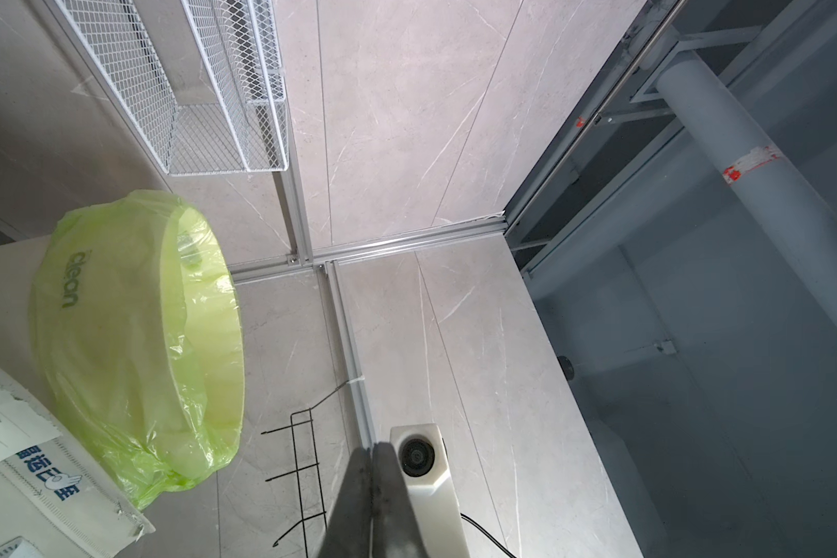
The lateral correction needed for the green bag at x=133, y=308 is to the left.
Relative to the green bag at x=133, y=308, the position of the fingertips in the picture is lower.
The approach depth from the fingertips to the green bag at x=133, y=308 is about 16.5 cm.
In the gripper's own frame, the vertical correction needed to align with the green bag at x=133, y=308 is 5.6 cm down.
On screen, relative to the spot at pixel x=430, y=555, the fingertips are higher.
